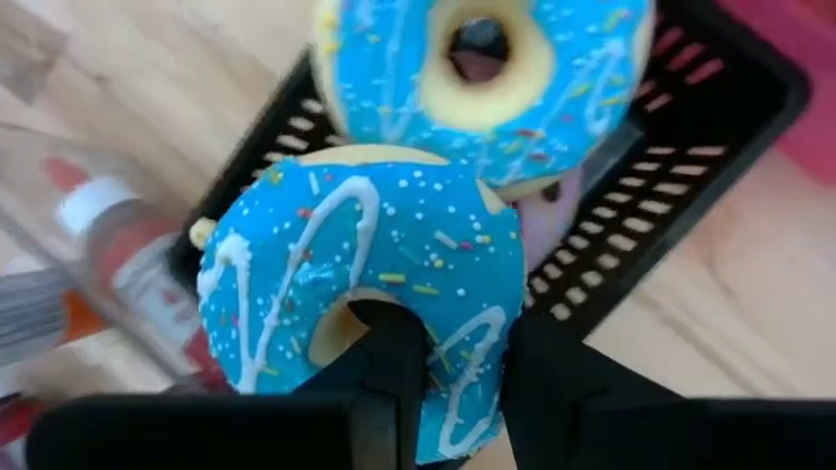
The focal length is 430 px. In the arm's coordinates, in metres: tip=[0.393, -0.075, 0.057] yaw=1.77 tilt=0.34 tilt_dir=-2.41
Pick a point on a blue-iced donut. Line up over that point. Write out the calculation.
Blue-iced donut: at (359, 282)
Where the gripper would land: (458, 308)
Gap right in the image ≈ -0.017 m
Gap up in the image ≈ 0.012 m
Image right, in the arm's axes = (cos(yaw), sin(yaw)) = (cos(1.77), sin(1.77)) = (-0.198, 0.980)
Image up, in the arm's axes = (-sin(yaw), cos(yaw)) = (-0.980, -0.198)
Move = gap right · image right + gap up · image up = -0.017 · (-0.198, 0.980) + 0.012 · (-0.980, -0.198) = (-0.008, -0.019) m
Target = tip + move = (0.393, -0.075) + (-0.008, -0.019) = (0.385, -0.094) m
Length of the move = √((-0.008)² + (-0.019)²) = 0.021 m
Lined up already (within 0.02 m)? 0.021 ≥ 0.02, so no
